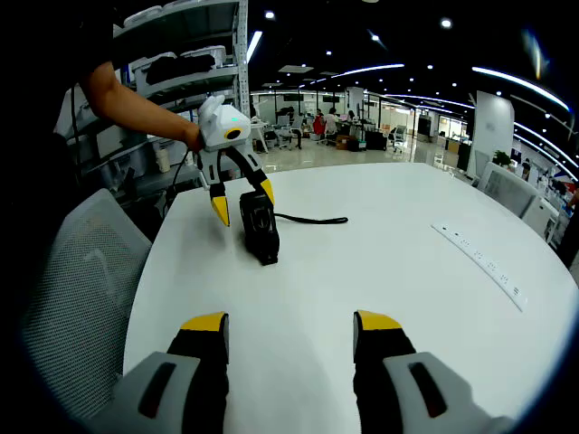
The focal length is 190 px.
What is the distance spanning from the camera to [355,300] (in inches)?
8.46

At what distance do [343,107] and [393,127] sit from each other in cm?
170.4

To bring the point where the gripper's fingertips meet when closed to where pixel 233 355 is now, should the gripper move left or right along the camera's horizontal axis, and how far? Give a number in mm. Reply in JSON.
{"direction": "left", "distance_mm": 66}

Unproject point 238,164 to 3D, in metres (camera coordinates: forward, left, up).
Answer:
(0.310, 0.095, 0.104)

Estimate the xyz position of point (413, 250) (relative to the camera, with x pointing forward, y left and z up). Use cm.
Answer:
(28.3, -20.8, -4.5)

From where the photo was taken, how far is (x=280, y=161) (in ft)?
11.757

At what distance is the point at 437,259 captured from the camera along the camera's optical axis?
0.847 feet

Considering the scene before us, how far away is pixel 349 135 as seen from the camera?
456.6cm

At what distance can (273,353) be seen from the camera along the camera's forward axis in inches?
6.41

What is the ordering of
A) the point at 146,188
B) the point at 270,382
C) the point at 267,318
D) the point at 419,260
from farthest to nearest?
the point at 146,188 > the point at 419,260 > the point at 267,318 > the point at 270,382

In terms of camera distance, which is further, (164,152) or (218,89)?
(218,89)

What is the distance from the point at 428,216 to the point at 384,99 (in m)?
6.473

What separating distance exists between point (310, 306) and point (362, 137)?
199.63 inches

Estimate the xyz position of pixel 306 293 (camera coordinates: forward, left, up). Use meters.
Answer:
(0.231, -0.016, -0.087)

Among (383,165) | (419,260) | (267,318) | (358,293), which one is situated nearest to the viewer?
(267,318)

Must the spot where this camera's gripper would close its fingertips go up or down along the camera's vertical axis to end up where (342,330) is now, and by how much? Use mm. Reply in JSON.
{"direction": "down", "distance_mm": 55}

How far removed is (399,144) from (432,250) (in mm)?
5674

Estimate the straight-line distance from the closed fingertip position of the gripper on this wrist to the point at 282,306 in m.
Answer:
0.098

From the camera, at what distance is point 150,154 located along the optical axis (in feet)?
3.537

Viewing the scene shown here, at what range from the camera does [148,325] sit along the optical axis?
0.171 m

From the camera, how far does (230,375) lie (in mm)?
139

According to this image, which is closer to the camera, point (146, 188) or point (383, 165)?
point (383, 165)

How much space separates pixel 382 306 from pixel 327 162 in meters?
3.506

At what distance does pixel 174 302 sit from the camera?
21.0 cm

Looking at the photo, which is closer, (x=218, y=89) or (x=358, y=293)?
(x=358, y=293)

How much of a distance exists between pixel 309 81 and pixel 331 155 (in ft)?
10.151

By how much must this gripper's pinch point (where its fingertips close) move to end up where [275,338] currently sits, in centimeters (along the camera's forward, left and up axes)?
(5.3, 2.3, -6.1)
